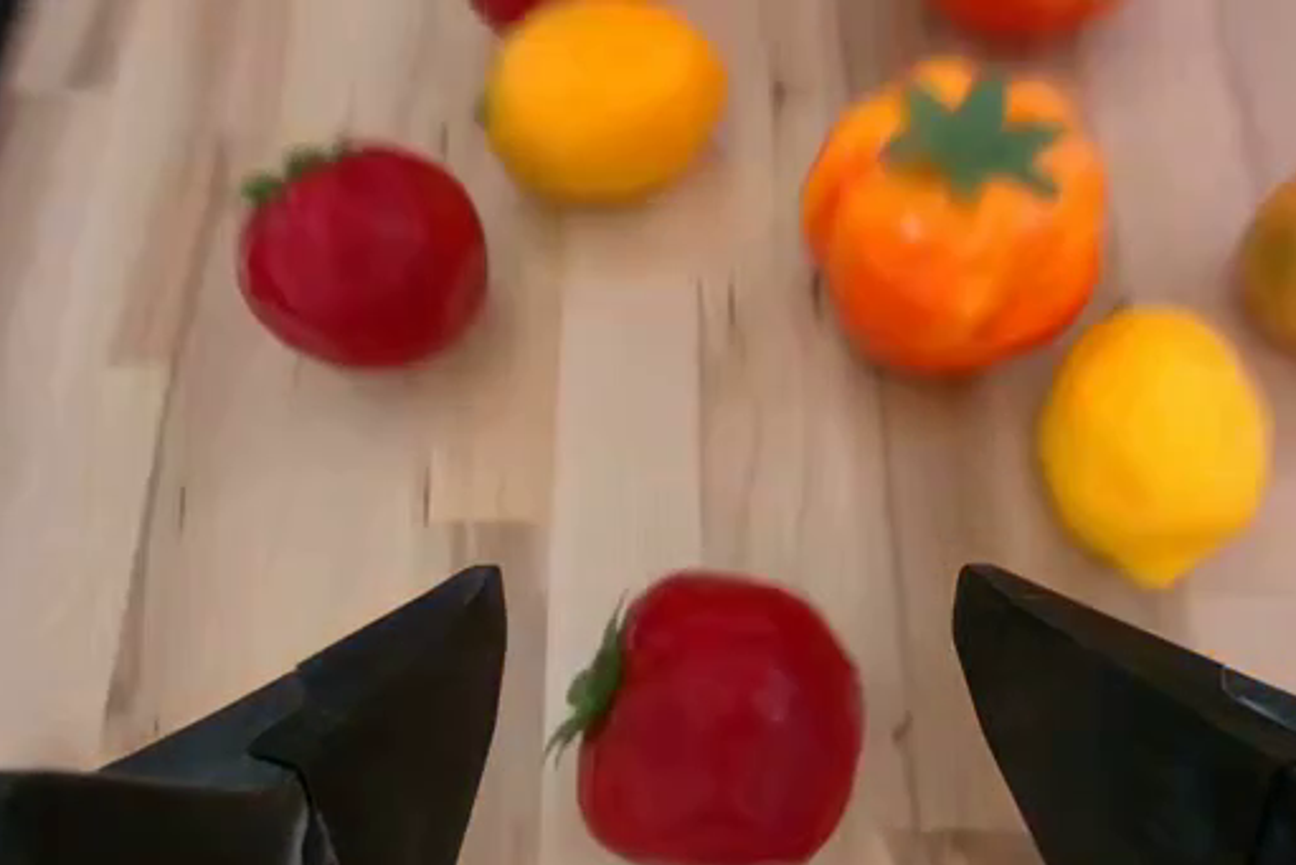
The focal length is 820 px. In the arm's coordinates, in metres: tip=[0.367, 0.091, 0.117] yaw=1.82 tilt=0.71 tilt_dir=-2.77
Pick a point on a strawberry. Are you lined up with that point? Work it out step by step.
Strawberry: pixel (708, 724)
Going straight down, the gripper lands at: (738, 664)
Error right in the picture ≈ -0.006 m
Error up in the picture ≈ -0.012 m
Picture right, in the arm's axes = (cos(yaw), sin(yaw)) = (cos(1.82), sin(1.82)) = (-0.247, 0.969)
Picture up, in the arm's axes = (-sin(yaw), cos(yaw)) = (-0.969, -0.247)
Move = error right × picture right + error up × picture up = -0.006 × (-0.247, 0.969) + (-0.012) × (-0.969, -0.247) = (0.013, -0.003) m
Goal = tip + move = (0.367, 0.091) + (0.013, -0.003) = (0.380, 0.088) m
Distance to move = √(0.013² + (-0.003)²) = 0.013 m
Lined up (within 0.02 m)? 0.013 < 0.02, so yes
